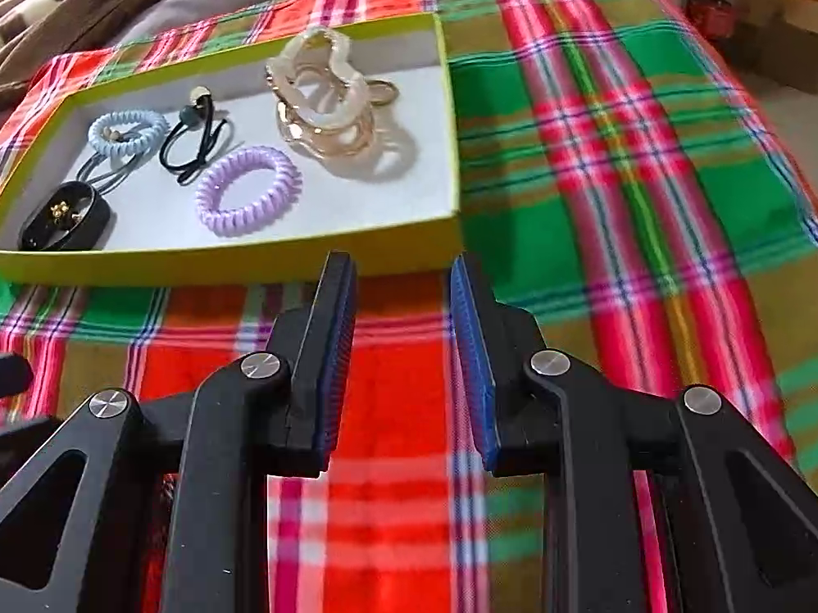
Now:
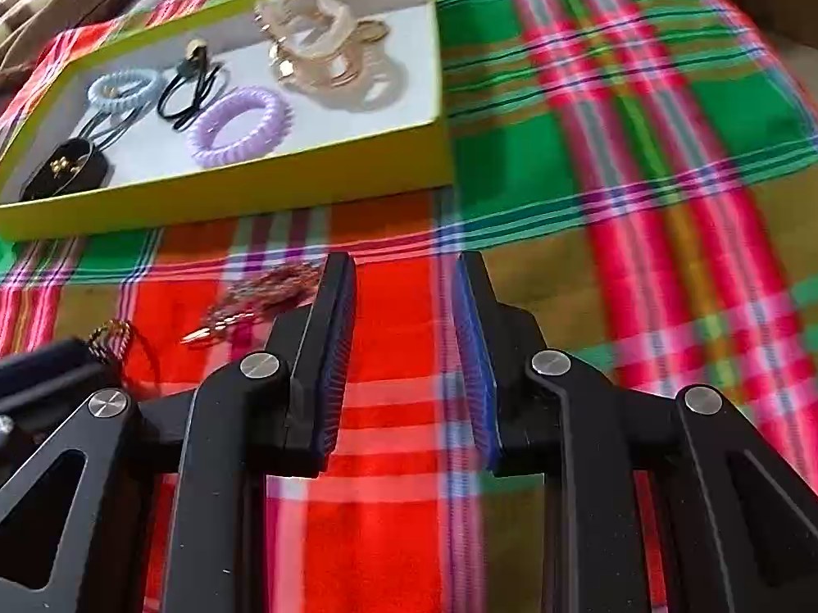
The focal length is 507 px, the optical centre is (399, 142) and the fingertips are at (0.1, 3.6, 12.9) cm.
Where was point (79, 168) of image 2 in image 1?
[80, 215]
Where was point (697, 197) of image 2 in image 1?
[697, 287]
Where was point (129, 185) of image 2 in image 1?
[136, 251]
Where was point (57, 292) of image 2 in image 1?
[62, 346]
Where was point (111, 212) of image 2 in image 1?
[117, 271]
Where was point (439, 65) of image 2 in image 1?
[454, 142]
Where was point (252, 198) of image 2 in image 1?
[262, 268]
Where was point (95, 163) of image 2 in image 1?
[97, 211]
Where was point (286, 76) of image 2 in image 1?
[295, 139]
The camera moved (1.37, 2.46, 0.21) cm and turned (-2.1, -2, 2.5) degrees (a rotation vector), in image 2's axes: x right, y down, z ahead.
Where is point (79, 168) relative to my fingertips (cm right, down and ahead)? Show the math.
Same point in image 1: (80, 215)
Lens distortion: too large to triangulate
Depth by eye ≈ 24.1 cm
Right of the camera ≈ -17.8 cm
Down from the camera ≈ 1.4 cm
From the fingertips = (right, down, depth) − fingertips = (-17.8, 1.4, 24.1) − (0.1, 3.6, 12.9) = (-17.9, -2.2, 11.2) cm
Between the fingers? no
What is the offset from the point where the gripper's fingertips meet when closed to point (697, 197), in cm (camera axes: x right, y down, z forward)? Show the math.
Same point in image 1: (697, 287)
Lens distortion: too large to triangulate
Depth by eye ≈ 15.6 cm
Right of the camera ≈ 10.6 cm
Down from the camera ≈ 1.9 cm
From the fingertips = (right, down, depth) − fingertips = (10.6, 1.9, 15.6) − (0.1, 3.6, 12.9) = (10.5, -1.7, 2.7) cm
Between the fingers? no
